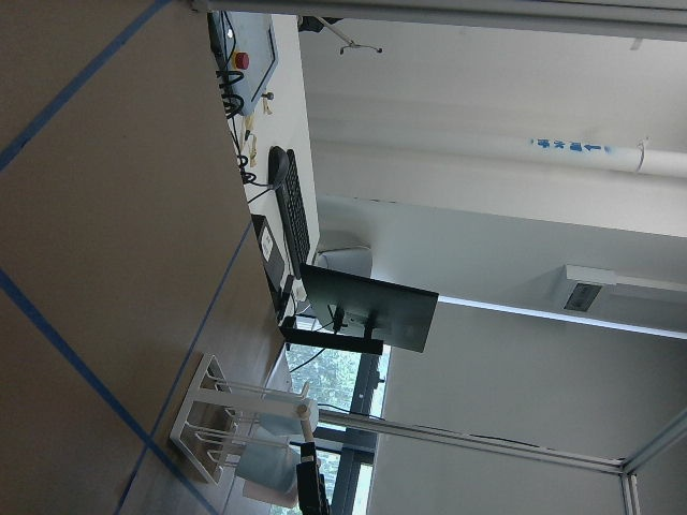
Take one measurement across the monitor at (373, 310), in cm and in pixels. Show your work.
Physical span ~ 30.8 cm
Endpoints: (308, 296), (430, 323)
Span in pixels = sqrt((430 - 308)**2 + (323 - 296)**2) = 125 px
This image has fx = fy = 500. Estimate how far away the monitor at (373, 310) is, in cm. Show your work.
Depth = focal length * physical span / span in pixels = 500 * 30.8 / 125 = 123.2 cm
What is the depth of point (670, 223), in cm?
230.9
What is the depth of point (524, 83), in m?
2.58
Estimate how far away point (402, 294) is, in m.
1.09
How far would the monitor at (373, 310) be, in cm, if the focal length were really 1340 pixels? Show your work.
Depth = focal length * physical span / span in pixels = 1340 * 30.8 / 125 = 330.2 cm
